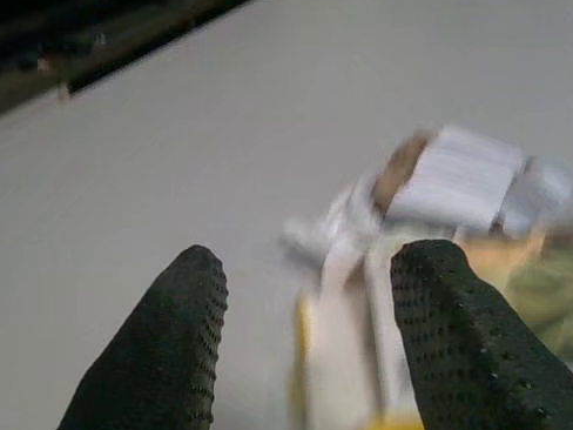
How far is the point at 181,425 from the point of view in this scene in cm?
6.4

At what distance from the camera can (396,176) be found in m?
0.283

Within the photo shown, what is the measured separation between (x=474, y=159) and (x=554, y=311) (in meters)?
0.135

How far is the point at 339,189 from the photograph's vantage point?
0.338 m

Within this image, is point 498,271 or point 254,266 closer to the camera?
point 498,271

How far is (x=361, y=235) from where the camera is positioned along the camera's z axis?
0.272m

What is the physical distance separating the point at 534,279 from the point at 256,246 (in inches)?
6.32

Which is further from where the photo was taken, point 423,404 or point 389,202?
point 389,202

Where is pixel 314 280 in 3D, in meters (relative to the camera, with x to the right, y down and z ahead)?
(0.015, 0.037, 0.268)

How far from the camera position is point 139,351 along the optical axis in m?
0.066

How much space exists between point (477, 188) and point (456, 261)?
0.201m

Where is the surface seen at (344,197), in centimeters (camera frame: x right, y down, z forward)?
(3.6, -1.0, 30.0)

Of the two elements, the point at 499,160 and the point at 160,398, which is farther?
the point at 499,160

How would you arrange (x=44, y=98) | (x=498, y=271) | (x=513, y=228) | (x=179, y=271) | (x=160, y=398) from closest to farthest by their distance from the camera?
(x=160, y=398) < (x=179, y=271) < (x=498, y=271) < (x=513, y=228) < (x=44, y=98)

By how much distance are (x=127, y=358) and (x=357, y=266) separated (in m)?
0.194

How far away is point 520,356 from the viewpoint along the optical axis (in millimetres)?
65

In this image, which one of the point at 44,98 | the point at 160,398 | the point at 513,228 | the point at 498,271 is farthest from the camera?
the point at 44,98

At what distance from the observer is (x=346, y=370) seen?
19.6 centimetres

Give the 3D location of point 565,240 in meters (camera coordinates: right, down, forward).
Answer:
(0.110, 0.010, 0.194)

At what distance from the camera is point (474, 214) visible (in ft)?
0.852

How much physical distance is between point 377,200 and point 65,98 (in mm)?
973

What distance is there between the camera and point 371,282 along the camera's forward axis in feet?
0.737
